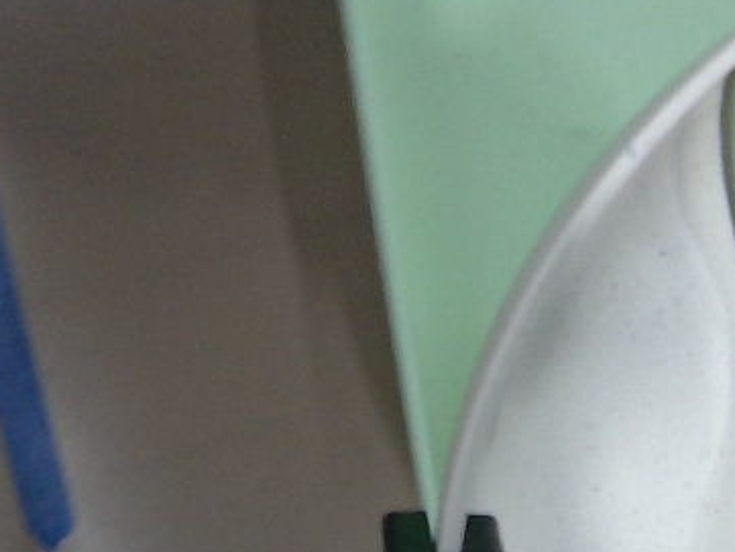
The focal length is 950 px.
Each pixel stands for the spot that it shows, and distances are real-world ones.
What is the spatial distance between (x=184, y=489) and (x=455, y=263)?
0.086m

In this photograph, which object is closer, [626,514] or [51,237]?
[626,514]

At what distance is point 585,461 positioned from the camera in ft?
0.585

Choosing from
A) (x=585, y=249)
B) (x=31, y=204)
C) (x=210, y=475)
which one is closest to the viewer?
(x=585, y=249)

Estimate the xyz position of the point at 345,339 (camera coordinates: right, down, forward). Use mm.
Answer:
(-6, 16, 235)

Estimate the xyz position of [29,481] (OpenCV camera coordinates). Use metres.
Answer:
(-0.076, 0.047, 0.215)

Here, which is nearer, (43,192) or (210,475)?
(43,192)

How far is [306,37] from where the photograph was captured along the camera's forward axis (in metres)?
0.219

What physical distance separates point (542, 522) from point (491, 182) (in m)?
0.091

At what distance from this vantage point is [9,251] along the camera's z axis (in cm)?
20.6

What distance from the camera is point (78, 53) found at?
20.4 cm

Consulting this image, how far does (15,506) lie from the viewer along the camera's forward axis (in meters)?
0.215

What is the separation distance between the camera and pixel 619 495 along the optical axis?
183 millimetres

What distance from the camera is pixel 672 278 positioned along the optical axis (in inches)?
6.97

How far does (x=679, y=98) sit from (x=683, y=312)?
0.048m

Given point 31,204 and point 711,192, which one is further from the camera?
point 31,204

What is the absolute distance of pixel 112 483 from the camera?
0.726ft

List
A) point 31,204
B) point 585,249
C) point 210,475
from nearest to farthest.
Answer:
1. point 585,249
2. point 31,204
3. point 210,475

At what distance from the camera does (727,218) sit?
178 millimetres

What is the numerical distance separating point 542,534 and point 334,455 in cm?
7.5

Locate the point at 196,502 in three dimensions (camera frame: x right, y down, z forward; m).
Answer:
(-0.041, 0.054, 0.228)

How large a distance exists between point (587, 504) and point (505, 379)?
3.6 cm
